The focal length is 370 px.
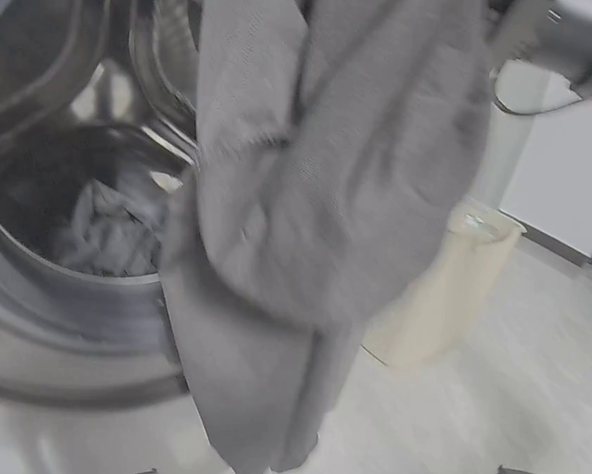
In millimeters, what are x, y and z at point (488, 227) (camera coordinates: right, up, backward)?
(497, 34, -875)

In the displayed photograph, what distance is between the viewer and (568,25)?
136 millimetres

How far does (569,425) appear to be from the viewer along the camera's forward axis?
2.182 feet

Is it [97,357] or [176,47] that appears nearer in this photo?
[97,357]

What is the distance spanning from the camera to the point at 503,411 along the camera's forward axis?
0.681m

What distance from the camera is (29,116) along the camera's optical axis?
1.234 ft

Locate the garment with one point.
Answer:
[322, 176]

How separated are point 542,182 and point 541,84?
2.051ft

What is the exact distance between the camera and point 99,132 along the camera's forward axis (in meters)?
0.439

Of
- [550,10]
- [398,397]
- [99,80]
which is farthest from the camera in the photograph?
[398,397]

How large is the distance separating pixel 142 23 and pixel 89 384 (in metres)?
0.413

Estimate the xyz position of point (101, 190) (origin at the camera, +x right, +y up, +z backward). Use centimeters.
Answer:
(-21.8, 5.6, -38.7)

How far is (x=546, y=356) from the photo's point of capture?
0.927 m

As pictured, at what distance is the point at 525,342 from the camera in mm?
979

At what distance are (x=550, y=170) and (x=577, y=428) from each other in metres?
1.896

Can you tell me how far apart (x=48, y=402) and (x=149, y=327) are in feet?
0.337

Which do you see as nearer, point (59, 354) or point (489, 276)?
point (59, 354)

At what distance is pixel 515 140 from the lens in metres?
2.005
